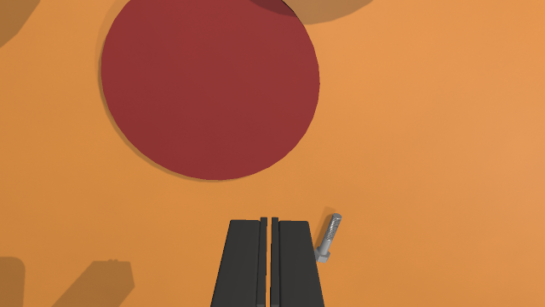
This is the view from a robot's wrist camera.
the depth at the bolt seen at 328,239?
A: 15 centimeters B: 23 centimeters
Answer: B
distance from camera to the coaster seen at 210,83?
A: 29 centimeters B: 12 centimeters C: 19 centimeters D: 8 centimeters
Answer: C
For this image, determine the depth of point 220,181.
A: 41 centimeters B: 21 centimeters C: 146 centimeters D: 77 centimeters
Answer: B
the depth at point 507,198?
A: 22 centimeters B: 44 centimeters
Answer: A
